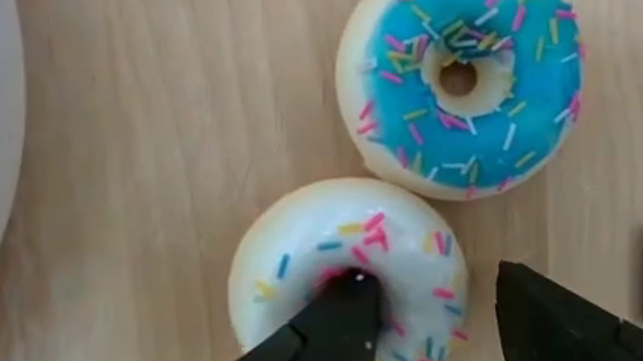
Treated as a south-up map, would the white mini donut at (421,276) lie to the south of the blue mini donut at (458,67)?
No.
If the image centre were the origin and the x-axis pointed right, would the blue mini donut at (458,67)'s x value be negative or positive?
Positive.
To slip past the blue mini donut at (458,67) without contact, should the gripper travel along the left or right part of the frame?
Left.
